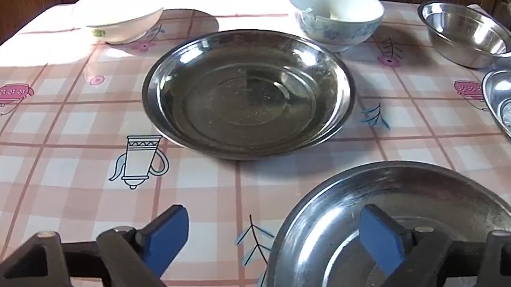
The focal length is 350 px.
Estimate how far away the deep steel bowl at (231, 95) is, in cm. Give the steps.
Actual size ≈ 20.7 cm
Edge pixels: (142, 94), (354, 94)
Apparent size = 354 − 142 = 212 px
Depth = focal length × actual size ÷ apparent size = 350 × 20.7 ÷ 212 = 34.2 cm
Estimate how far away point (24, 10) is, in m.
0.691
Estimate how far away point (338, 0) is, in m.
0.476
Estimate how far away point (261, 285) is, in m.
0.220
